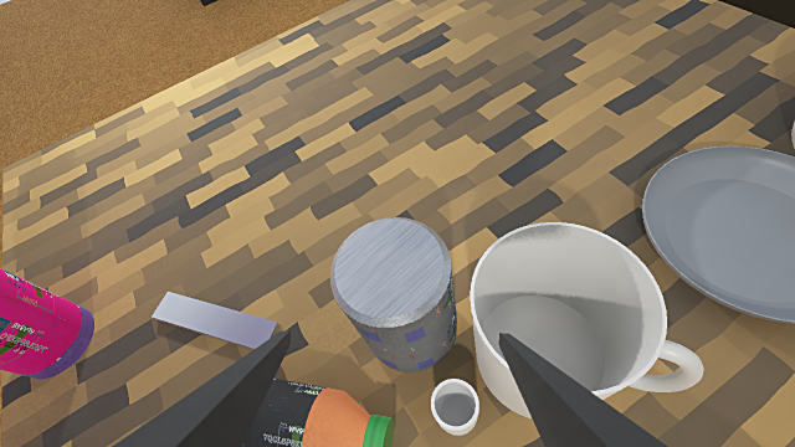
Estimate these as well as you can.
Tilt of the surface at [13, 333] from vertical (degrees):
0
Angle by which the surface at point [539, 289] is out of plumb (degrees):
3
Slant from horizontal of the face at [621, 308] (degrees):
88
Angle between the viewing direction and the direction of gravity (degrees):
35
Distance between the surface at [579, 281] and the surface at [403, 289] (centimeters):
13.2
